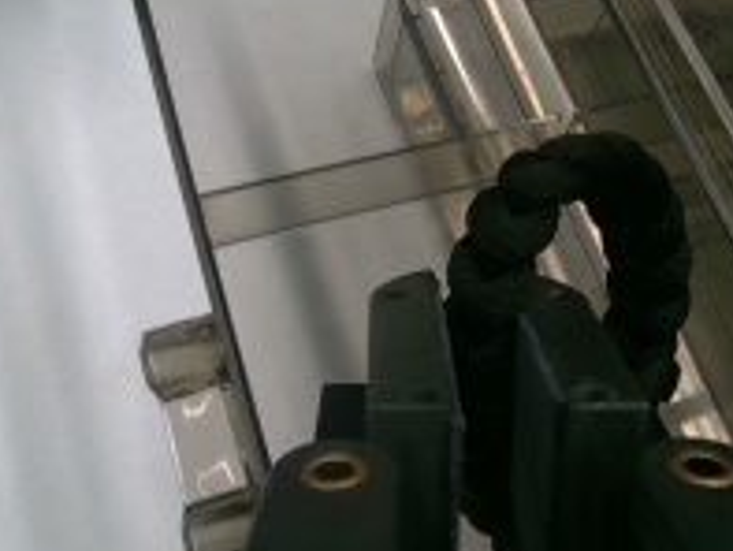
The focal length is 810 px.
Estimate depth: the point at (634, 463). In m, please. No need to be exact. Number only.
0.07
Estimate depth: the point at (109, 299). In m, please. No need to be exact. Number only.
0.20
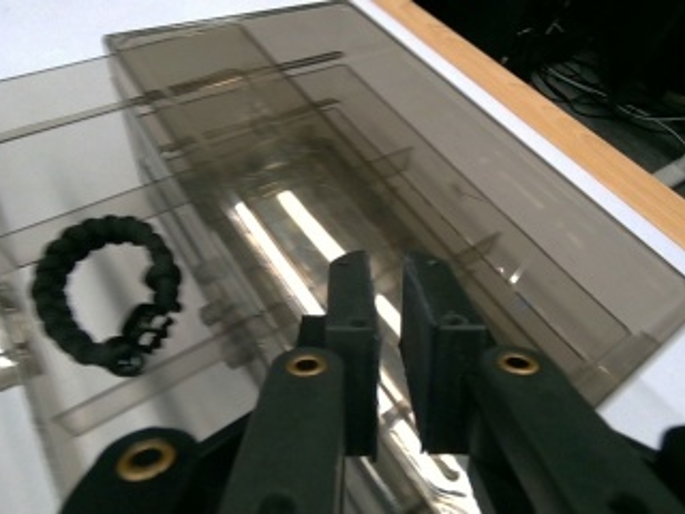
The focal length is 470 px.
Estimate depth: the box located at (407, 138). In m, please. No need to be exact. Number only.
0.25
Estimate depth: the point at (311, 61). In m, please. No need to be exact. Number only.
0.27
